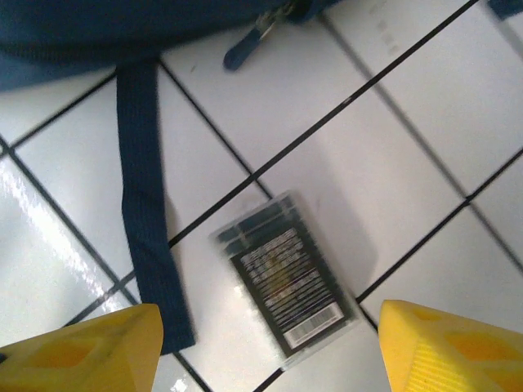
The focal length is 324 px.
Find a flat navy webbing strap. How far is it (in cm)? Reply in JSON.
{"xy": [148, 204], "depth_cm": 18.7}
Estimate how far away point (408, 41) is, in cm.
21.2
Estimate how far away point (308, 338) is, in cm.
18.8
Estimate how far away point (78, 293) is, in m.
0.18
